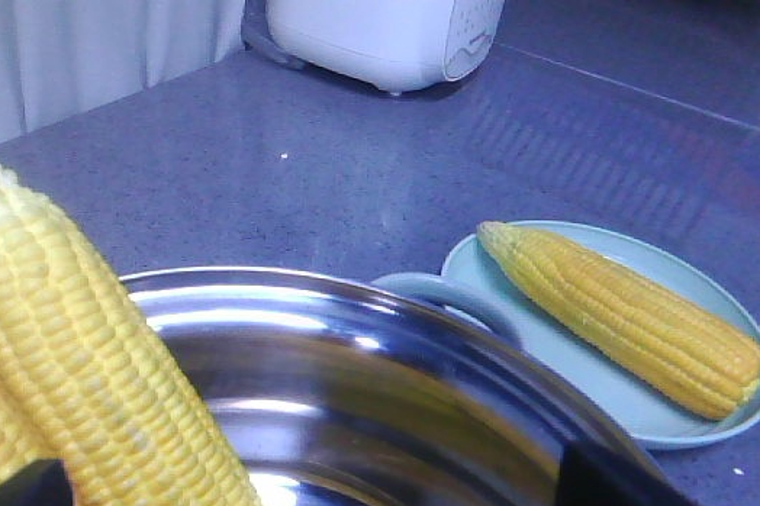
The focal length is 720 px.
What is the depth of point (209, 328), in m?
0.248
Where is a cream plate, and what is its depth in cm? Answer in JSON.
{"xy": [659, 424], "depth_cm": 39.9}
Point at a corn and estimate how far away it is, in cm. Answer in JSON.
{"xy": [666, 339], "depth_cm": 40.0}
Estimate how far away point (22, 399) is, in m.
0.183
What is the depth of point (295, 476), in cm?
28.3
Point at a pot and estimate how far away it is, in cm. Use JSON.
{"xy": [401, 435], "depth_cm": 25.9}
